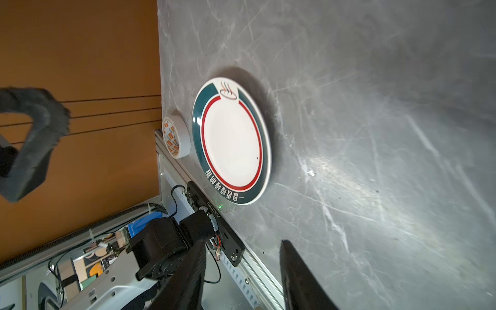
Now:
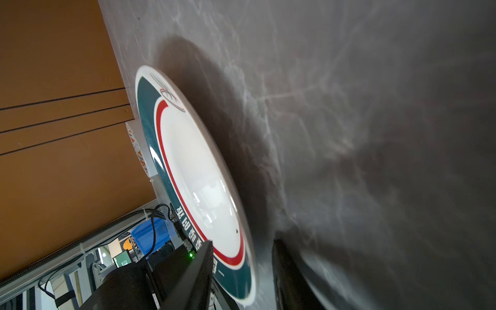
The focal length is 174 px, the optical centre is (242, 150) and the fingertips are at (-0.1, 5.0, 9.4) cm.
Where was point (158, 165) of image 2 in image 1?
[197, 140]
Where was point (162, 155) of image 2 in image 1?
[201, 134]
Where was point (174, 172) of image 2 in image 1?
[209, 144]
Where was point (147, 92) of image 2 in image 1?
[209, 91]
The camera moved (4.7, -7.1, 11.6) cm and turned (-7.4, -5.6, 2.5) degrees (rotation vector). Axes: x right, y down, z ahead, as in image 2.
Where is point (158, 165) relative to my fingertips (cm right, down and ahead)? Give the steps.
In image 1: (197, 140)
Lens distortion: small
Without the rotation = (197, 140) rotated by (7.4, 5.6, -2.5) degrees = (213, 119)
Disparity in x = 213 - 158 = 55 px
Pixels from centre = 213 - 242 = -29 px
Depth = (focal length * move right - pixels from centre * move ahead) / disparity = (174 * 4.7 - (-29) * 11.6) / 55 = (817.8 - (-336.4)) / 55 = 1154.2 / 55 = 21.0 cm
Right of the camera = (x - centre x) * depth / focal length = (158 - 242) * 21.0 / 174 = -10.1 cm
Down from the camera = (y - centre y) * depth / focal length = (165 - 150) * 21.0 / 174 = 1.8 cm
From the fingertips = (right, down, depth) - fingertips = (-10.1, 1.8, 21.0) - (-0.1, 5.0, 9.4) = (-10.0, -3.2, 11.6) cm
Would the fingertips close on that exact spot? no
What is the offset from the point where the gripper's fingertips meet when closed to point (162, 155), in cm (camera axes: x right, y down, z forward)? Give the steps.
In image 1: (201, 134)
Lens distortion: small
Without the rotation = (201, 134) rotated by (7.4, 5.6, -2.5) degrees = (217, 113)
Disparity in x = 217 - 162 = 55 px
Pixels from centre = 217 - 242 = -25 px
Depth = (focal length * move right - pixels from centre * move ahead) / disparity = (174 * 4.7 - (-25) * 11.6) / 55 = (817.8 - (-290)) / 55 = 1107.8 / 55 = 20.1 cm
Right of the camera = (x - centre x) * depth / focal length = (162 - 242) * 20.1 / 174 = -9.2 cm
Down from the camera = (y - centre y) * depth / focal length = (155 - 150) * 20.1 / 174 = 0.6 cm
From the fingertips = (right, down, depth) - fingertips = (-9.2, 0.6, 20.1) - (-0.1, 5.0, 9.4) = (-9.1, -4.4, 10.7) cm
Would the fingertips close on that exact spot? no
